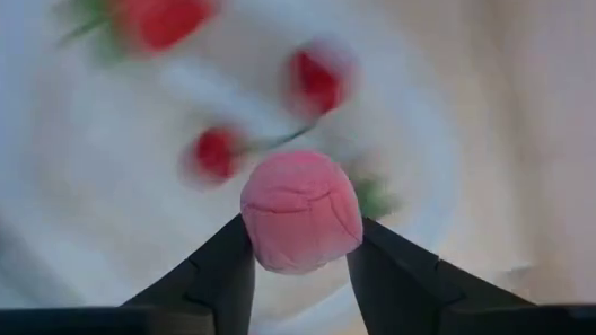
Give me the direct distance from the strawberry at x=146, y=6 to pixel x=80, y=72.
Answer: around 52 millimeters
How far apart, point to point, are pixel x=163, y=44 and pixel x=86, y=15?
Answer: around 37 millimeters
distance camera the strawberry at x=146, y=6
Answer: around 151 millimeters
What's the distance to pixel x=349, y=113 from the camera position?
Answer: around 167 millimeters
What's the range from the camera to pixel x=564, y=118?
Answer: around 154 millimeters
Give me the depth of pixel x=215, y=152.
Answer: around 187 millimeters
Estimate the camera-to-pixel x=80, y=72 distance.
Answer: around 173 millimeters
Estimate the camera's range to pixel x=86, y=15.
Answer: around 157 millimeters
